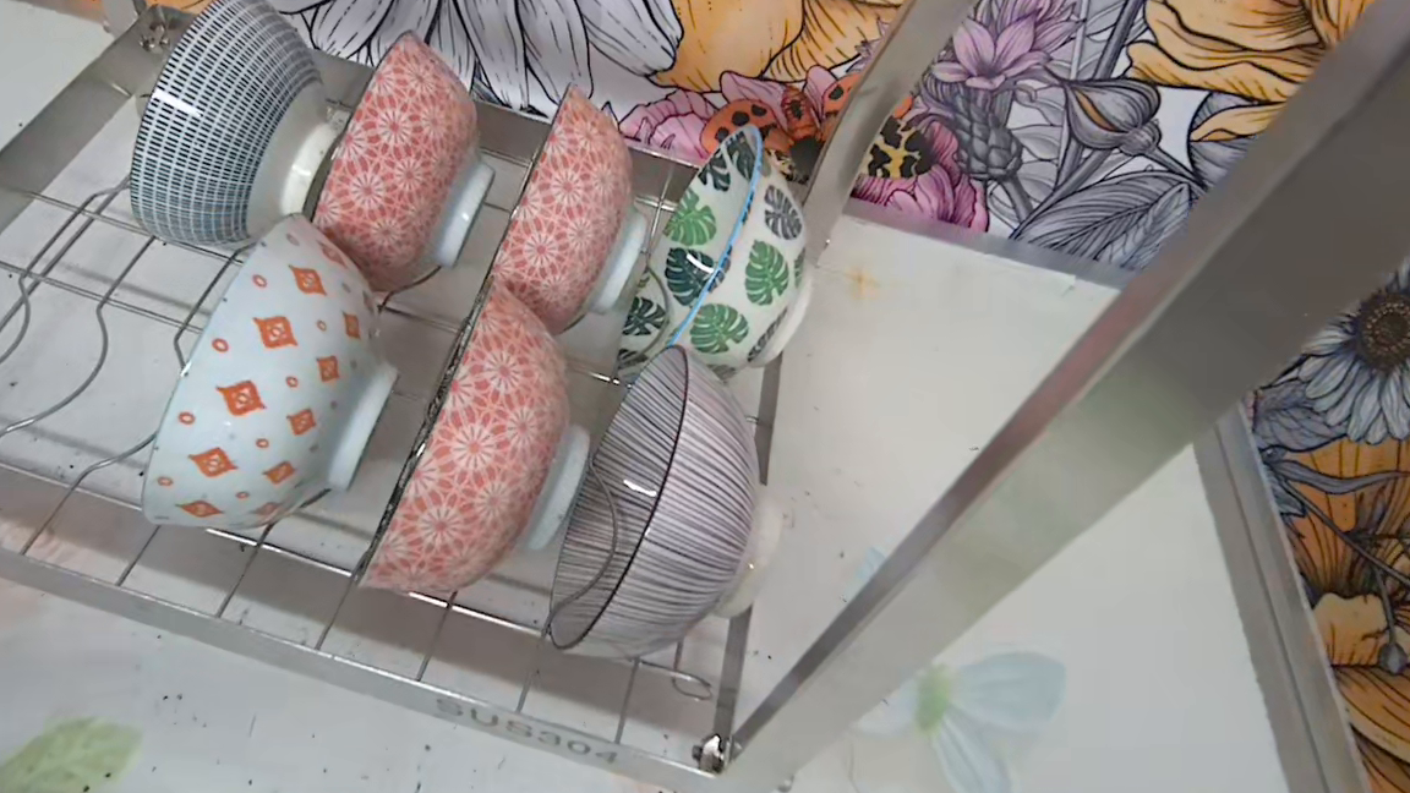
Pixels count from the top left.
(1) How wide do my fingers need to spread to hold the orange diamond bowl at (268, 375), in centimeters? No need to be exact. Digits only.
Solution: 6
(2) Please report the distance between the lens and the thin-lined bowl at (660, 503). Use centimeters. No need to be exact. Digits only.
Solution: 25
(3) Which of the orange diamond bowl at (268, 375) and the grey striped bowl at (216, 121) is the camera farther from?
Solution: grey striped bowl
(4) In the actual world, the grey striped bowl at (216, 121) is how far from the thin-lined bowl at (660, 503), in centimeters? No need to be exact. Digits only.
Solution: 24
